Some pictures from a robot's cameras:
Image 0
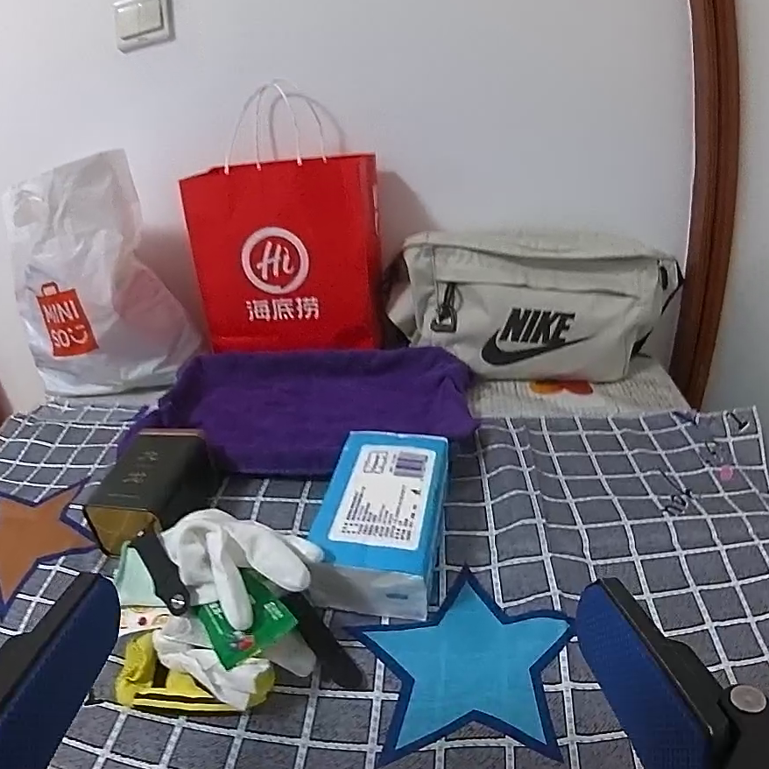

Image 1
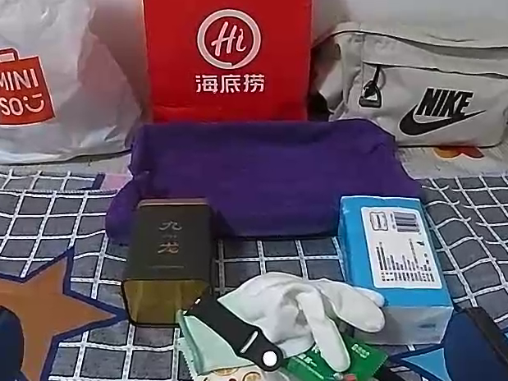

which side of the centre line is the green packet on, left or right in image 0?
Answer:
Left
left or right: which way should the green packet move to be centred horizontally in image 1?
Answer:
Left
